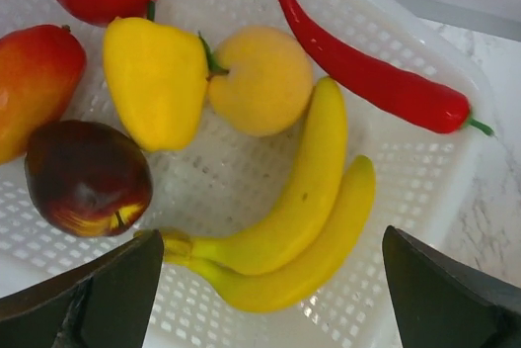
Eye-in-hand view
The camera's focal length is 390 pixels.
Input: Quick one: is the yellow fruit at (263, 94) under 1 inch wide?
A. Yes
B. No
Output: B
